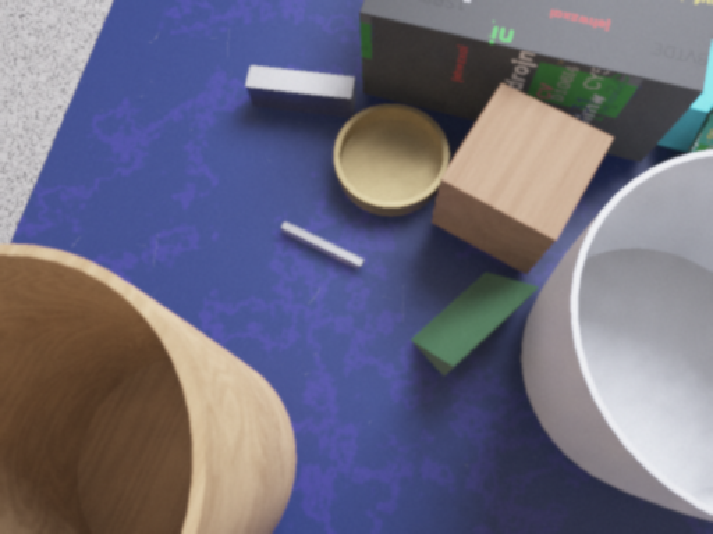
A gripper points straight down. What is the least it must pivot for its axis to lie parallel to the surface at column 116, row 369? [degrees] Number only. 1
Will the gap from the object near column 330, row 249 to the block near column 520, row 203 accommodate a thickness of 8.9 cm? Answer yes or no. no
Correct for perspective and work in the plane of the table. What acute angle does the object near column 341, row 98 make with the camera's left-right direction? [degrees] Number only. 9
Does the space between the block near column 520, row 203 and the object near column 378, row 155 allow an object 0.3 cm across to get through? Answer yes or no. yes
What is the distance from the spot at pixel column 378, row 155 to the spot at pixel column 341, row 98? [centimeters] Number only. 4.1
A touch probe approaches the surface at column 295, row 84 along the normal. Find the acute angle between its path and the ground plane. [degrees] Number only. 88
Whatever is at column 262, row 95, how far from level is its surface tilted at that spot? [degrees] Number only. 89
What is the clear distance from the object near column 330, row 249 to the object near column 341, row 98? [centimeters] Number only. 7.9
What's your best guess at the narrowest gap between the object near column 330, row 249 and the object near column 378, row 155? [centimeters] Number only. 2.9
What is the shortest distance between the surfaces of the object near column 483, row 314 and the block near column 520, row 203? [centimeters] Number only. 1.1
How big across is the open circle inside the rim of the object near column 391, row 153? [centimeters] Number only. 6.3
